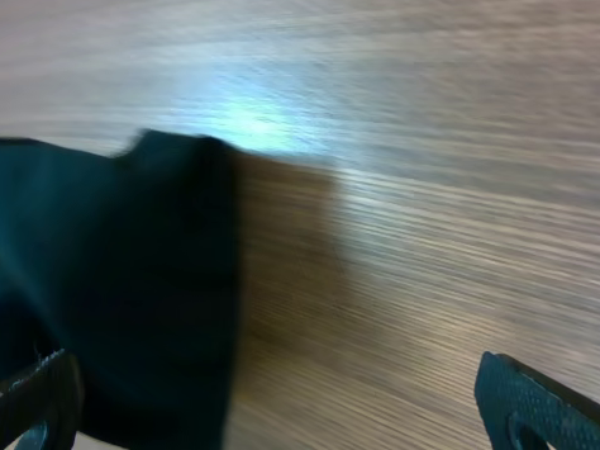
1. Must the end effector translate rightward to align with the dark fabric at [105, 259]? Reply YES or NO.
NO
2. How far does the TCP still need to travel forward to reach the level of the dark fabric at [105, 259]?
Something like 3.3 inches.
